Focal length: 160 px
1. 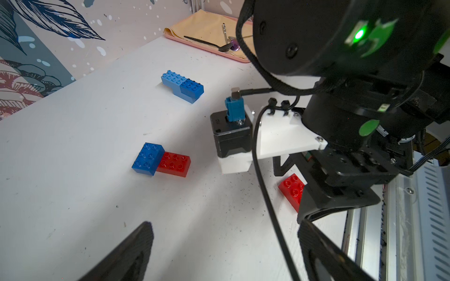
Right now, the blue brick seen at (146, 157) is 220 mm from the gripper tips.
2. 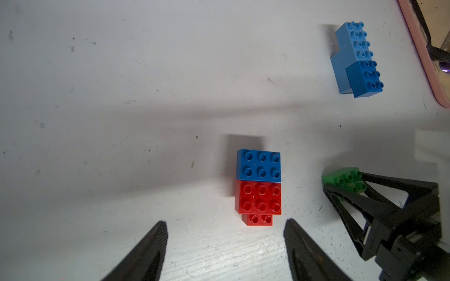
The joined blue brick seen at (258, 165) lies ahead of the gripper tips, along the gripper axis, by 82 mm.
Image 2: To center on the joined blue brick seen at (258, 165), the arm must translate right.
